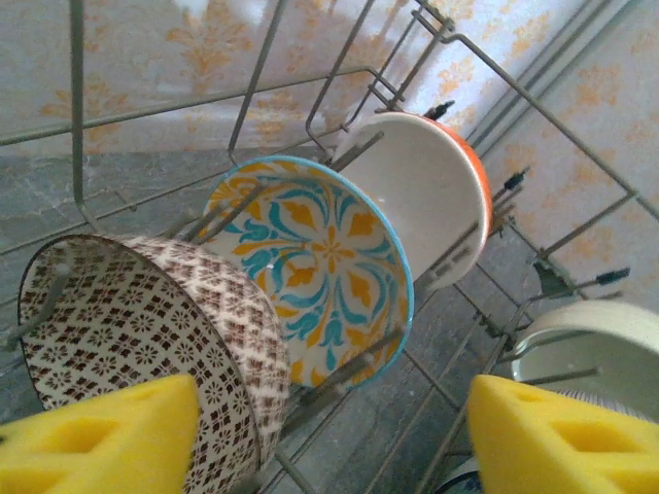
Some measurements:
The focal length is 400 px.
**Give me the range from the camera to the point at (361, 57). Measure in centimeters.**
Approximately 35.6cm.

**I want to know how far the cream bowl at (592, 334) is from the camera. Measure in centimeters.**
About 25.1cm from the camera.

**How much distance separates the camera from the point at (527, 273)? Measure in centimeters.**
46.2cm, roughly.

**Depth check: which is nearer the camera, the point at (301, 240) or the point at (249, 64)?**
I'd say the point at (301, 240).

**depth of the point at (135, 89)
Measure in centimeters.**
Roughly 27.6cm.

